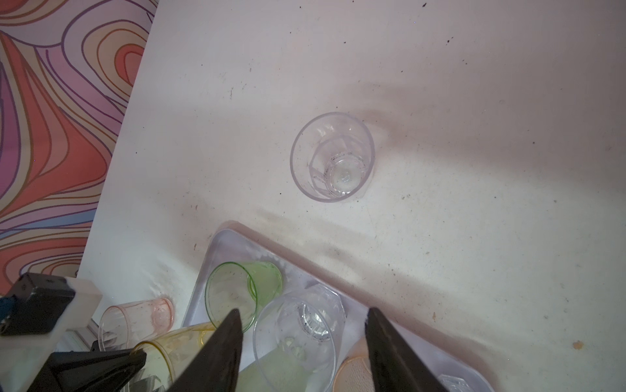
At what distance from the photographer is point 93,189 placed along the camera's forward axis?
21.36 inches

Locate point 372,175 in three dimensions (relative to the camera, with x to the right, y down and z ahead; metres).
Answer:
(0.092, -0.025, 0.286)

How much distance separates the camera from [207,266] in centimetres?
36.1

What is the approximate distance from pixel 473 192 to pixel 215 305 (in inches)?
12.68

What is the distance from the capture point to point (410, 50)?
0.291 m

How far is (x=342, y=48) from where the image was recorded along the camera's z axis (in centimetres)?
32.8

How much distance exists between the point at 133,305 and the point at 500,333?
48.4 centimetres

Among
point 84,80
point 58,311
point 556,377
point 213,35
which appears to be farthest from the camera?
point 84,80

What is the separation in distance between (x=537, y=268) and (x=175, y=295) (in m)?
0.487

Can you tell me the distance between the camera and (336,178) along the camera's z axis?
0.302m

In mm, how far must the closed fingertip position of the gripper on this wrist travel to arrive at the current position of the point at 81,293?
202

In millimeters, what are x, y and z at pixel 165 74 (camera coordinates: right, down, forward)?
(-297, -246, 476)

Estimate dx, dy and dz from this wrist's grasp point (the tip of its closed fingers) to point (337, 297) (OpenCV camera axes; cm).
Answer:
(4.4, 6.8, 17.9)

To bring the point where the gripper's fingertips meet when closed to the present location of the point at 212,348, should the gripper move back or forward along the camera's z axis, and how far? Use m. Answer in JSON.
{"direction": "back", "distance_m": 0.026}

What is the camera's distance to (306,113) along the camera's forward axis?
33.5 cm

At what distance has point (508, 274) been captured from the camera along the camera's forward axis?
22.2 centimetres

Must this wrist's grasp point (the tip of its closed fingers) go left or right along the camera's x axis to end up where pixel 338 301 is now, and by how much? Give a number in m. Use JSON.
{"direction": "right", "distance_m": 0.044}

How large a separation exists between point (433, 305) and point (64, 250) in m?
0.778

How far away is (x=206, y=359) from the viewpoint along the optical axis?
0.212 feet

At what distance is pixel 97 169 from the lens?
53.9 cm

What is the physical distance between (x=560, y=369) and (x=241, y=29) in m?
0.600

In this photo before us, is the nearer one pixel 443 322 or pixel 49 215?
pixel 443 322

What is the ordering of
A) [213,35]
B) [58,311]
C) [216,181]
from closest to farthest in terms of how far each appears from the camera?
[58,311]
[216,181]
[213,35]

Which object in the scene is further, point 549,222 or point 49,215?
point 49,215

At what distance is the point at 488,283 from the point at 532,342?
0.055 meters

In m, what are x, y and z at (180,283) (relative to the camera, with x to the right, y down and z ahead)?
(-0.210, 0.141, 0.377)

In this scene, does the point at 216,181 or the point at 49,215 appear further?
the point at 49,215
